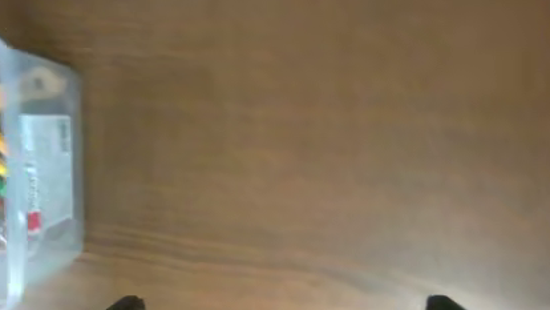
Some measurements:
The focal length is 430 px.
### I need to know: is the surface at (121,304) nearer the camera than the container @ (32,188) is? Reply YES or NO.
YES

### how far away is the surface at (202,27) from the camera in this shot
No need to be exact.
~348 mm

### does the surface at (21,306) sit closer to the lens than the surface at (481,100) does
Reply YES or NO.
NO

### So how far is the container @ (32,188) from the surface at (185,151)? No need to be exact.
~115 mm

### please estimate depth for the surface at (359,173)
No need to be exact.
~341 mm

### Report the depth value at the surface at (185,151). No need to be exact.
~358 mm

